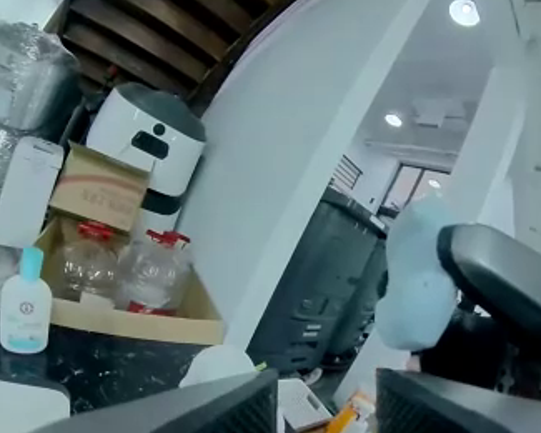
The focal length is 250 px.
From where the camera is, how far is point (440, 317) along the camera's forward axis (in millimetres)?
84

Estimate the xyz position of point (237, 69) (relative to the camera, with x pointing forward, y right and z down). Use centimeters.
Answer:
(209.7, -32.3, -127.2)

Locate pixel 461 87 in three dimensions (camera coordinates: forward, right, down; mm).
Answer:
(3091, 2890, -2191)

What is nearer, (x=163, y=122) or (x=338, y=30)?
(x=338, y=30)

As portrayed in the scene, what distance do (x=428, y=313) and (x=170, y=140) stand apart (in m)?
1.238

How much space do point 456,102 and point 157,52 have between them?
4465 millimetres

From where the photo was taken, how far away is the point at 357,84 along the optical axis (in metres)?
0.697

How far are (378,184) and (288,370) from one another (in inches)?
255.14

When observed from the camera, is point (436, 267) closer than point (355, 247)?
Yes

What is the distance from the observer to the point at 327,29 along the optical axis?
1047 millimetres

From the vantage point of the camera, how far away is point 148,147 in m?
1.088

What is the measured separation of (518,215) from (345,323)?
3197 mm

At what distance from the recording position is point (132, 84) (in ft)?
3.537

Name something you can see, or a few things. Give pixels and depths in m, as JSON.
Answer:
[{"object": "soap", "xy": [415, 278], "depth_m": 0.094}]

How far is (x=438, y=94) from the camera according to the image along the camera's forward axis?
3628 mm

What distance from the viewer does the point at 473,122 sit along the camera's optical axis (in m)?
1.134

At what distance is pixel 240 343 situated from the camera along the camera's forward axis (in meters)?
0.742

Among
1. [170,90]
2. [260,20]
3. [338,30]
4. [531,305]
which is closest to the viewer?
[531,305]
